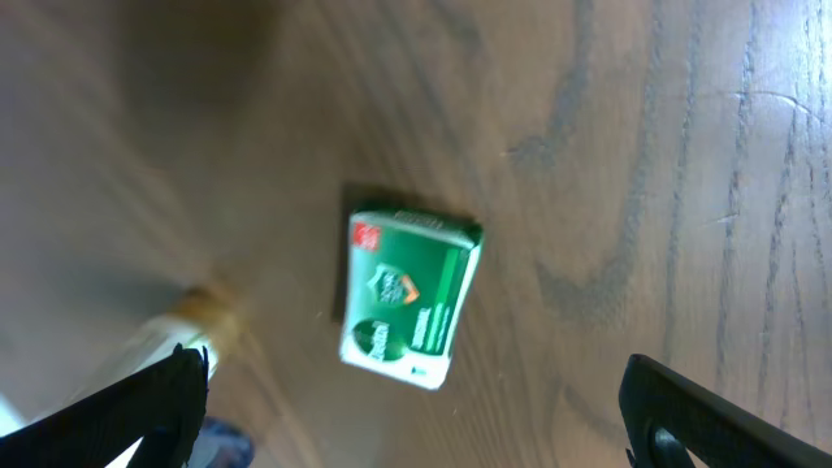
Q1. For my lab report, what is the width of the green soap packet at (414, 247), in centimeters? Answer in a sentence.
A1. Measured across, the green soap packet at (414, 247) comes to 5.1 centimeters.

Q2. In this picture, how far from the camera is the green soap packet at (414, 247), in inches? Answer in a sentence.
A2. The green soap packet at (414, 247) sits 6.9 inches from the camera.

